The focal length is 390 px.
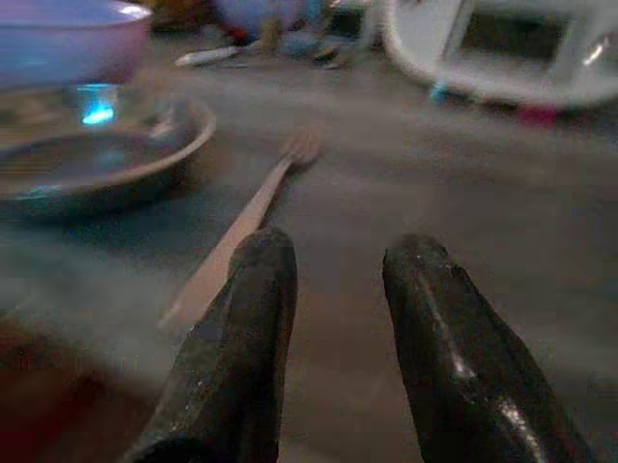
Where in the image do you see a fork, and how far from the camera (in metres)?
(262, 206), 0.207 metres

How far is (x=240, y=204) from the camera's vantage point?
20.8 centimetres

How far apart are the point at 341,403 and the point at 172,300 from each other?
77mm

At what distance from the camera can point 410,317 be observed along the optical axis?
7.5 centimetres

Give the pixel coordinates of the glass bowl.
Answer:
(88, 159)

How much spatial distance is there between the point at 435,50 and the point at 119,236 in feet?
1.213

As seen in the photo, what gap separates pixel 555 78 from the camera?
1.210ft

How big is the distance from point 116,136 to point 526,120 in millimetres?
343

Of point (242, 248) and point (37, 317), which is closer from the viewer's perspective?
point (242, 248)

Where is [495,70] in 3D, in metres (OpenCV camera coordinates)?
(0.187, -0.155, 0.386)

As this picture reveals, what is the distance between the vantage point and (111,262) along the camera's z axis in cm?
16.3

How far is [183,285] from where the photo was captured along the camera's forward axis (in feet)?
0.506

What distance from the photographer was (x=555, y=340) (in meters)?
0.137

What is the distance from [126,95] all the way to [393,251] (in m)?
0.237

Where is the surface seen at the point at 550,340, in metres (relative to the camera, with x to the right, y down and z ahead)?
(0.086, 0.041, 0.137)

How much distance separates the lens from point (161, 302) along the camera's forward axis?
147 millimetres

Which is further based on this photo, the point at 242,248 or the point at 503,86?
the point at 503,86

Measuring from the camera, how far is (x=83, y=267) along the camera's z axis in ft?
0.527

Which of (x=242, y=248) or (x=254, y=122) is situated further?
(x=254, y=122)
